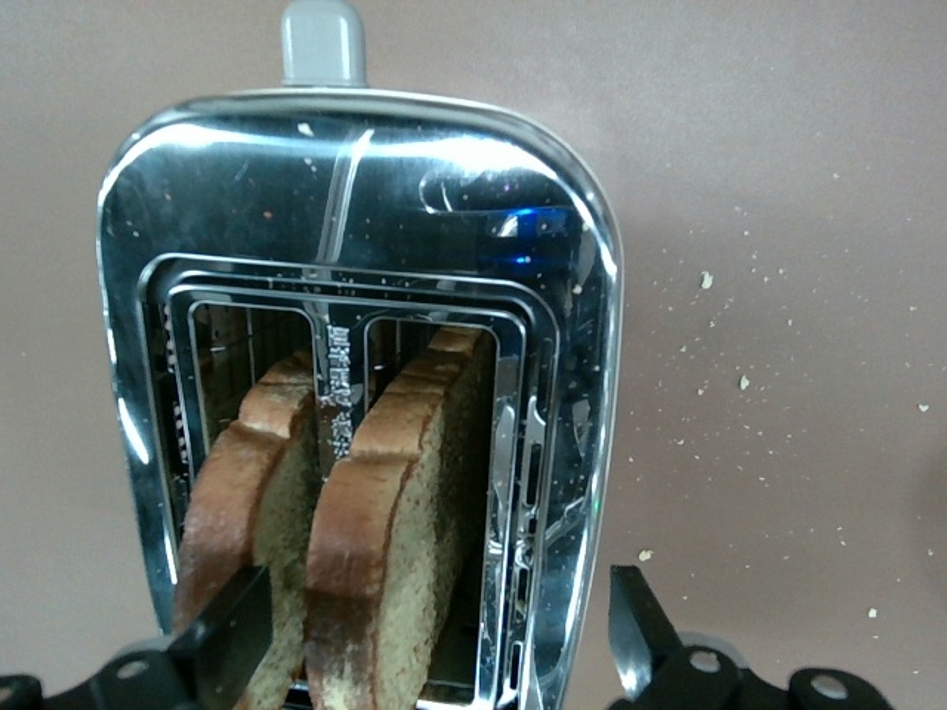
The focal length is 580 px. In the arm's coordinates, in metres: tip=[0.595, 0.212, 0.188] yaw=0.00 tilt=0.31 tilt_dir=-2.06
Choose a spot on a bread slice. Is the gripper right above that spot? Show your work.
Bread slice: at (394, 518)
Where the gripper would land: (455, 530)
Gap right in the picture ≈ -0.007 m
Gap up in the picture ≈ 0.032 m
Picture right, in the arm's axes = (cos(yaw), sin(yaw)) = (cos(0.00), sin(0.00)) = (1.000, 0.000)
Picture up, in the arm's axes = (-sin(yaw), cos(yaw)) = (0.000, 1.000)
Move = gap right × picture right + gap up × picture up = -0.007 × (1.000, 0.000) + 0.032 × (0.000, 1.000) = (-0.007, 0.032) m
Goal = tip + move = (0.595, 0.212) + (-0.007, 0.032) = (0.588, 0.244) m
Distance to move = √((-0.007)² + 0.032²) = 0.033 m
Lined up (within 0.02 m)? 0.033 ≥ 0.02, so no
